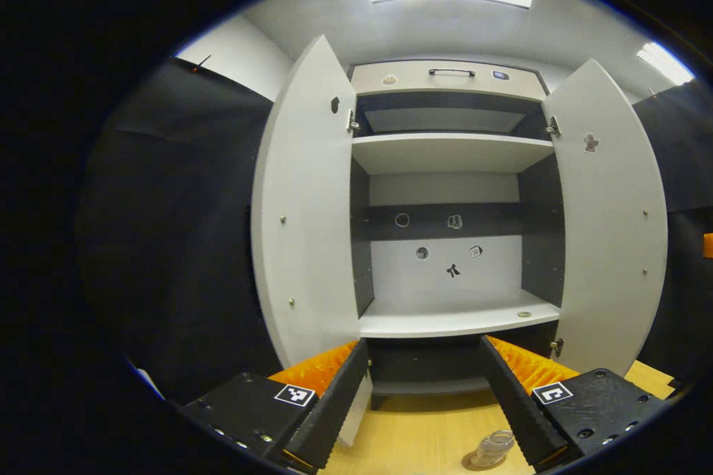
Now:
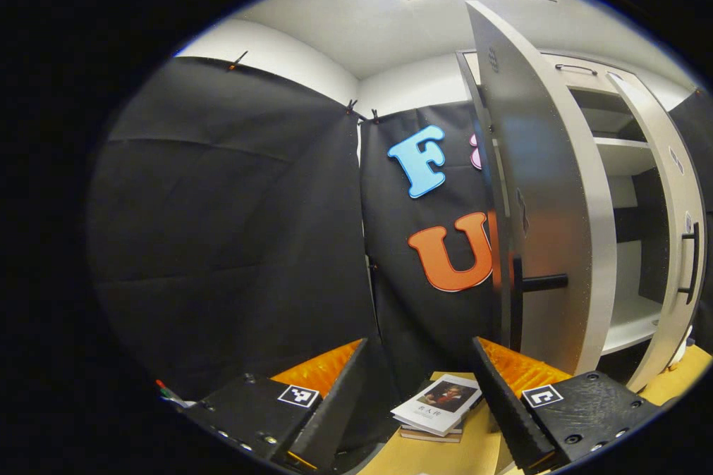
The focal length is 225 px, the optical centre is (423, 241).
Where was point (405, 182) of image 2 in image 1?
hidden
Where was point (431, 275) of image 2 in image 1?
hidden
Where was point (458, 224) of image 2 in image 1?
hidden
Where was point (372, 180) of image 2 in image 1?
hidden
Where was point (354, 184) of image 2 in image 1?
hidden
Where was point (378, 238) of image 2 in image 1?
hidden
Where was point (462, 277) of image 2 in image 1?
hidden
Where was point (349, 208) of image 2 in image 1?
hidden
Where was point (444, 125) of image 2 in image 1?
hidden
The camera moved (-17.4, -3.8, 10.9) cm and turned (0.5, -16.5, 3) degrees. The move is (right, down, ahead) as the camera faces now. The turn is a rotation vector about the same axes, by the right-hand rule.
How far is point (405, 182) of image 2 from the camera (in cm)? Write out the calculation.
Match in image 1: hidden, so can't triangulate
Estimated depth ≈ 95.2 cm
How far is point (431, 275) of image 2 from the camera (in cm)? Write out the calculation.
Match in image 1: hidden, so can't triangulate
Estimated depth ≈ 92.1 cm
